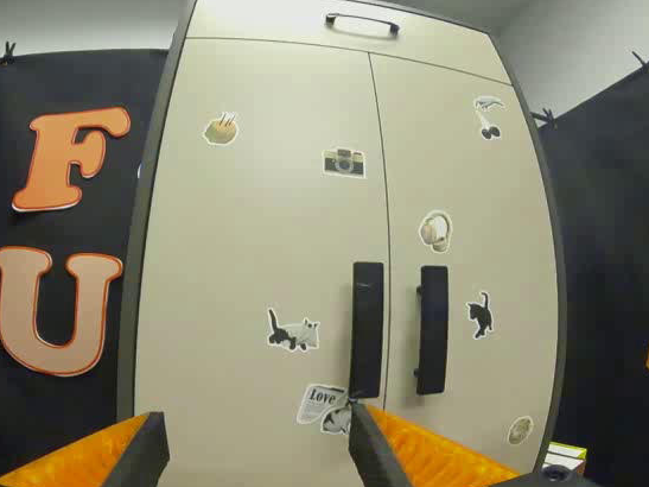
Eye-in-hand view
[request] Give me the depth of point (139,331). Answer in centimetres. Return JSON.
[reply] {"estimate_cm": 32.4}
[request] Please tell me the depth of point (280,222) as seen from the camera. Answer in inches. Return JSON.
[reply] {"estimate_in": 15.3}
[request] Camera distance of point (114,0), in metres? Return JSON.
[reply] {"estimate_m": 1.569}
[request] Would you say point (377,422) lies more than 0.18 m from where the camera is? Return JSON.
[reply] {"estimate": false}
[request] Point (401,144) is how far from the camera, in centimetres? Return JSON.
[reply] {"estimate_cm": 45.5}
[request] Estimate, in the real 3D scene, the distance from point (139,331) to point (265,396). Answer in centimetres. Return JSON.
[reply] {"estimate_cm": 14.2}
